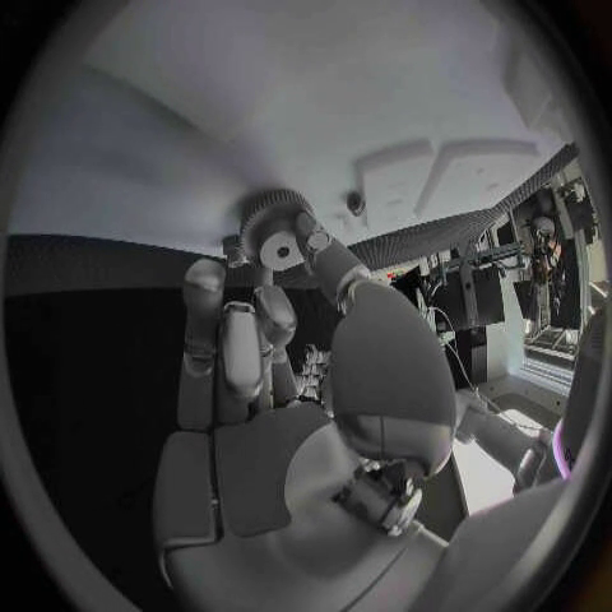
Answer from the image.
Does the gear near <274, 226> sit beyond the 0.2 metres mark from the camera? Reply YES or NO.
NO
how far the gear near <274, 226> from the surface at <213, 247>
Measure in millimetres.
About 72 millimetres
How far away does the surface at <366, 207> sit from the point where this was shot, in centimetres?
About 13.6 centimetres
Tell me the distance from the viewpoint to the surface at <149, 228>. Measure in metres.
About 0.089 metres
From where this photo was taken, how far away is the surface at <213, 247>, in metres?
About 0.150 metres
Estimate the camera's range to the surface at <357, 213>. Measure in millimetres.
About 133 millimetres
